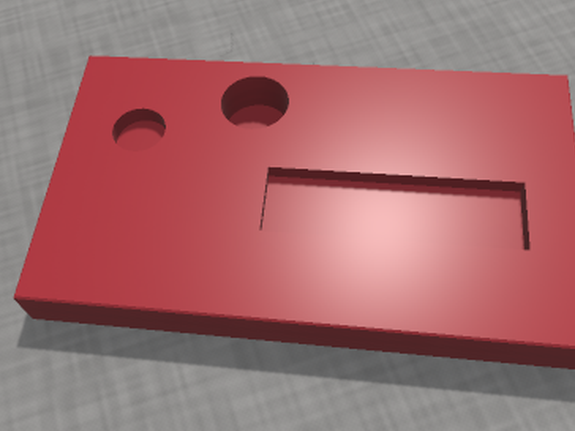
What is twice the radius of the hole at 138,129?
Approximately 0.015m.
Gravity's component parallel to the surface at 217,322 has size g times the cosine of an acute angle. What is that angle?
Approximately 2 deg.
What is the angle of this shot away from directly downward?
Approximately 32 deg.
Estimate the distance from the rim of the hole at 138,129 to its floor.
Approximately 0.005m.
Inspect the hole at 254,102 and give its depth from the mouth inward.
Approximately 0.012m.
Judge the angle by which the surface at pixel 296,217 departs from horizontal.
Approximately 0 deg.
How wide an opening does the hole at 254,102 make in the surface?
Approximately 0.019m.
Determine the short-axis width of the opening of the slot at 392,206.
Approximately 0.019m.
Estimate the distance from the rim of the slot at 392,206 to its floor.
Approximately 0.004m.
